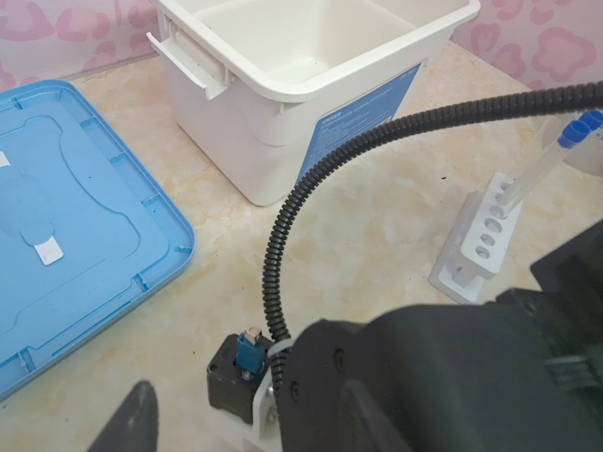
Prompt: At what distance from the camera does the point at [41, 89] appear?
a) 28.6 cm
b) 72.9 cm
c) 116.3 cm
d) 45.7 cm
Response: d

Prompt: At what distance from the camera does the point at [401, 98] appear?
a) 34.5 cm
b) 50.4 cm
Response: b

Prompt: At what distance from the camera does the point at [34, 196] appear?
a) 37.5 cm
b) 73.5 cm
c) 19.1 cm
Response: a

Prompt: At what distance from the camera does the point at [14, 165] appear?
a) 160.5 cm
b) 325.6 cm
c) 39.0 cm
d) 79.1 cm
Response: c

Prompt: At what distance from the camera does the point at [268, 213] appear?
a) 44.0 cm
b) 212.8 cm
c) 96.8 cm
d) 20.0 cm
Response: a

